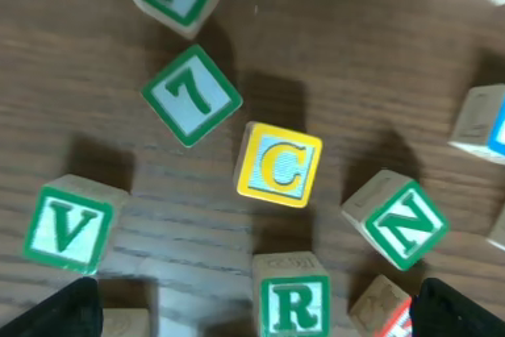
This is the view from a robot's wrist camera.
Q1. In a copy of this image mirrored left-to-right, is the green-lettered block at 80,204 to the left or right of the yellow block at 282,153?
A1. Right.

Q2. Suppose the green-lettered block at 80,204 moved straight down the image without any sideways drift. Would it end up in the right half of the frame?
A2. No.

